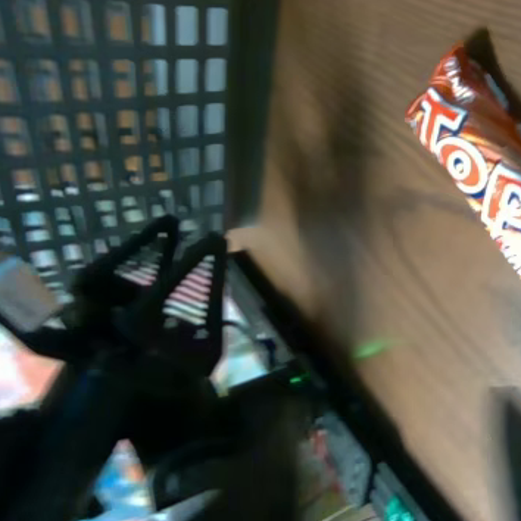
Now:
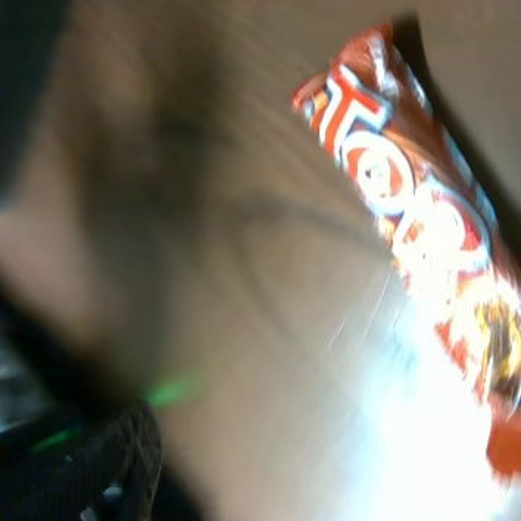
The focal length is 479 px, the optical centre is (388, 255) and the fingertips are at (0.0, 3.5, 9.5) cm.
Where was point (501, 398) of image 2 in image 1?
out of view
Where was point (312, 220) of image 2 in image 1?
[437, 204]
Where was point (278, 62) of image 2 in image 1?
[400, 86]
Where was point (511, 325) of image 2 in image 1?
out of view
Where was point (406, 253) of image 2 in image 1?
[491, 224]
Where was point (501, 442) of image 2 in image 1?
out of view
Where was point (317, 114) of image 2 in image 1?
[418, 126]
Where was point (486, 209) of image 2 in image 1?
out of view
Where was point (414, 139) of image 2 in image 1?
[483, 136]
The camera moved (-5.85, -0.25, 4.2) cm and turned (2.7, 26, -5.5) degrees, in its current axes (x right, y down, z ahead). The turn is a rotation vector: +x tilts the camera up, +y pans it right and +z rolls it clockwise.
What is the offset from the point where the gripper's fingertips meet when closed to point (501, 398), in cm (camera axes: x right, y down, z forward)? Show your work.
In image 1: out of view, so can't triangulate
Depth by eye ~ 16.8 cm
Right of the camera = (x - centre x) * depth / focal length = (501 - 388) * 16.8 / 479 = 4.0 cm
Down from the camera = (y - centre y) * depth / focal length = (398 - 255) * 16.8 / 479 = 5.0 cm
From the fingertips = (right, down, depth) - fingertips = (4.0, 5.0, 16.8) - (0.0, 3.5, 9.5) = (4.0, 1.5, 7.3) cm
Would closing now pinch that exact spot? no
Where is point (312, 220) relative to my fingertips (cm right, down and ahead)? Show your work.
In image 1: (437, 204)
Lens distortion: small
Without the rotation = (437, 204) rotated by (-2.7, -26, 5.5) degrees = (217, 219)
Parallax in x = 217 - 312 = -95 px
Pixels from centre = 217 - 388 = -171 px
Depth = (focal length * move right - pixels from centre * move ahead) / parallax = (479 * (-5.85) - (-171) * 4.2) / (-95) = (-2802.15 - (-718.2)) / (-95) = -2083.95 / (-95) = 21.9 cm
Right of the camera = (x - centre x) * depth / focal length = (312 - 388) * 21.9 / 479 = -3.5 cm
Down from the camera = (y - centre y) * depth / focal length = (220 - 255) * 21.9 / 479 = -1.6 cm
From the fingertips = (right, down, depth) - fingertips = (-3.5, -1.6, 21.9) - (0.0, 3.5, 9.5) = (-3.5, -5.1, 12.4) cm
Would closing now pinch that exact spot? no
